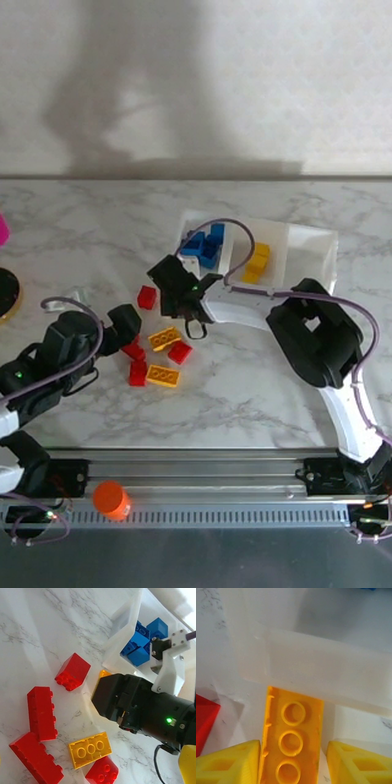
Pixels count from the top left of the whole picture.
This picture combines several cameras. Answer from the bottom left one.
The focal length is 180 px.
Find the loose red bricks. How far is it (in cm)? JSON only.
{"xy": [42, 714], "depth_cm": 20.5}
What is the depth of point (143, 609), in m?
0.36
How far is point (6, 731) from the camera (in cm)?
20.8
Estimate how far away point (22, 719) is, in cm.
22.2
